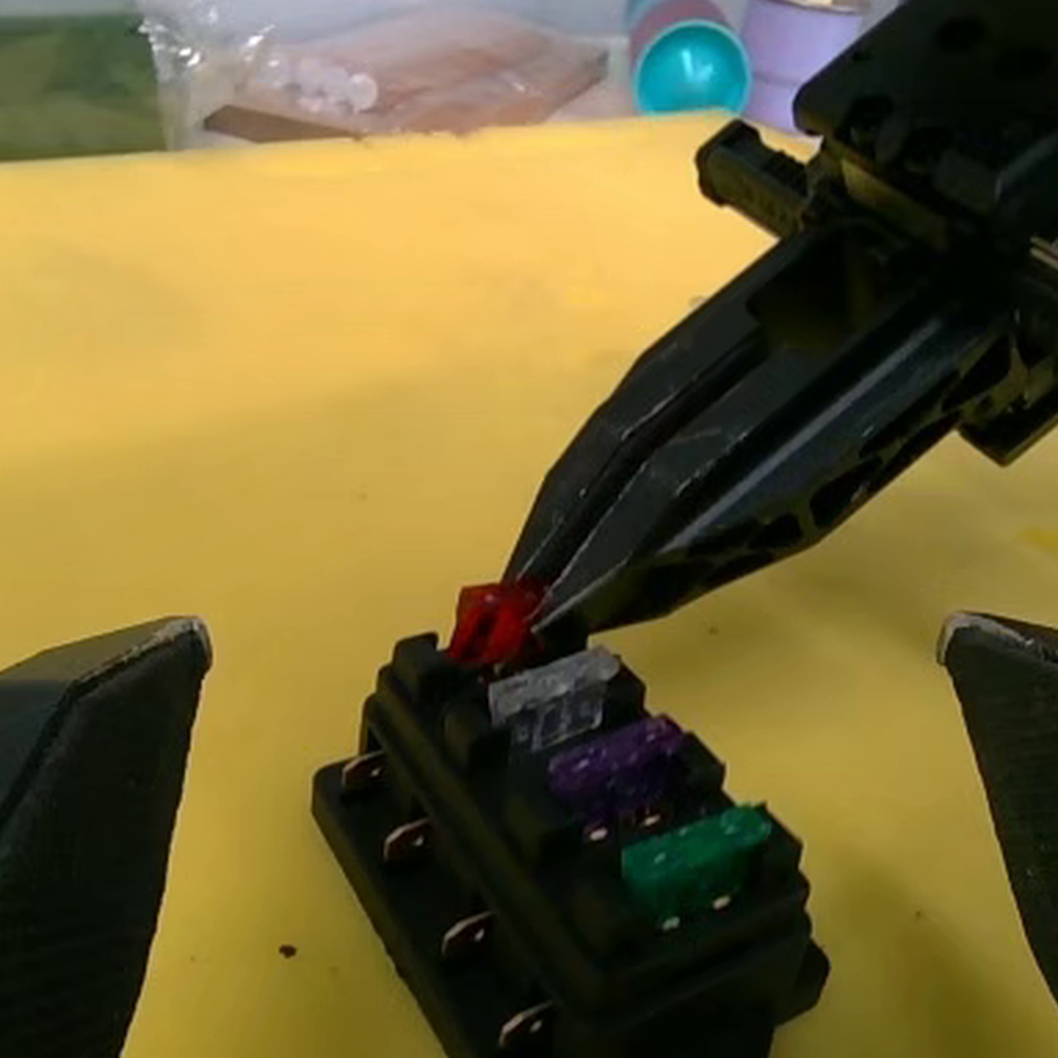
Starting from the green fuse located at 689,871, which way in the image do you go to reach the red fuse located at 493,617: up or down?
up
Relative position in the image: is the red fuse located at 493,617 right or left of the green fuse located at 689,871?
left
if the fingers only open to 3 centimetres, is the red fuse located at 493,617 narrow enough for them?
yes
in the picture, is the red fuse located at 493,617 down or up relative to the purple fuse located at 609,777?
up
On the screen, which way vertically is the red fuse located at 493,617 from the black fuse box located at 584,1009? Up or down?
up
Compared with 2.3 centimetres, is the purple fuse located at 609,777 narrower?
yes
